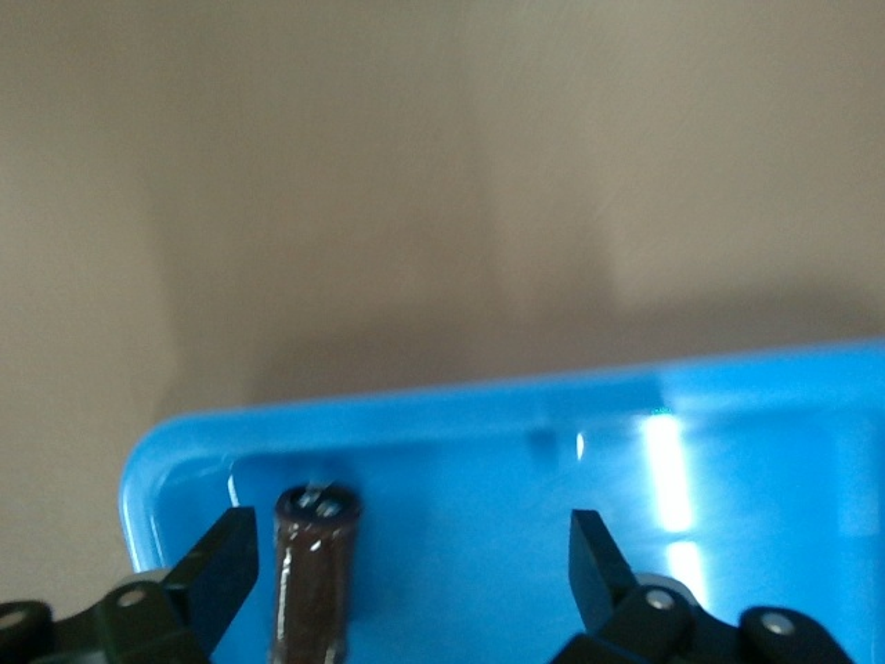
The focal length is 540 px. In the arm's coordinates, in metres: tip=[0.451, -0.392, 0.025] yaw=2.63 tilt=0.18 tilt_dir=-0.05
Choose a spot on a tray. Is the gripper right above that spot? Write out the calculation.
Tray: at (486, 457)
Where the gripper would land: (431, 497)
Gap right in the image ≈ 0.021 m
Gap up in the image ≈ 0.016 m
Image right, in the arm's axes = (cos(yaw), sin(yaw)) = (cos(2.63), sin(2.63)) = (-0.872, 0.490)
Image up, in the arm's axes = (-sin(yaw), cos(yaw)) = (-0.490, -0.872)
Move = gap right × image right + gap up × image up = 0.021 × (-0.872, 0.490) + 0.016 × (-0.490, -0.872) = (-0.026, -0.004) m
Goal = tip + move = (0.451, -0.392) + (-0.026, -0.004) = (0.425, -0.396) m
Length of the move = √((-0.026)² + (-0.004)²) = 0.026 m
Lined up (within 0.02 m)? 0.026 ≥ 0.02, so no
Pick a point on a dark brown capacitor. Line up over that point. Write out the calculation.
Dark brown capacitor: at (315, 567)
Where the gripper would land: (431, 497)
Gap right in the image ≈ -0.037 m
Gap up in the image ≈ -0.018 m
Image right, in the arm's axes = (cos(yaw), sin(yaw)) = (cos(2.63), sin(2.63)) = (-0.872, 0.490)
Image up, in the arm's axes = (-sin(yaw), cos(yaw)) = (-0.490, -0.872)
Move = gap right × image right + gap up × image up = -0.037 × (-0.872, 0.490) + (-0.018) × (-0.490, -0.872) = (0.041, -0.002) m
Goal = tip + move = (0.451, -0.392) + (0.041, -0.002) = (0.492, -0.394) m
Length of the move = √(0.041² + (-0.002)²) = 0.041 m
Already lined up (within 0.02 m)? 0.041 ≥ 0.02, so no
